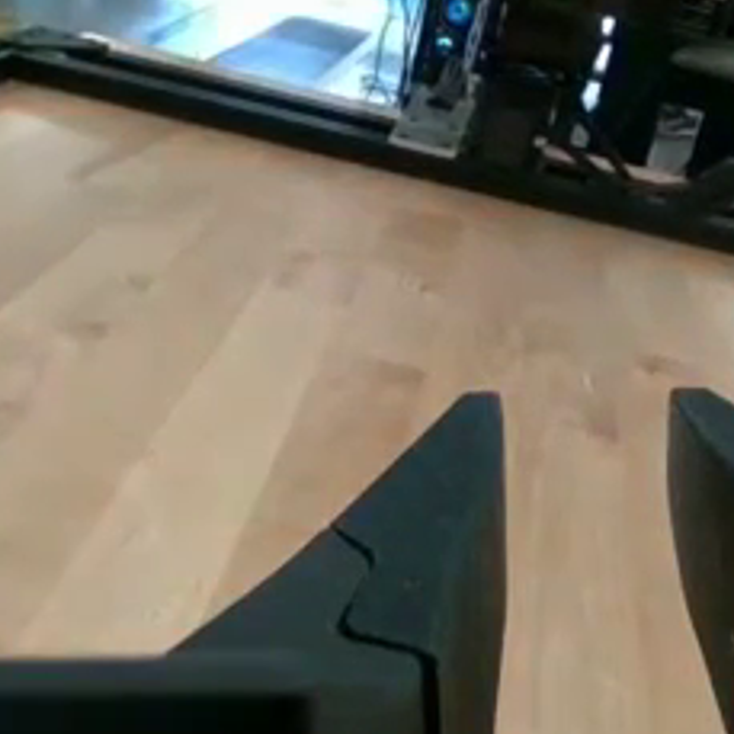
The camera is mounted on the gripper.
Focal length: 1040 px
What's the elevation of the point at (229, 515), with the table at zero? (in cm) 0.0cm.
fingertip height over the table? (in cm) 18.4cm.
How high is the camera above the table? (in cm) 23.9cm.
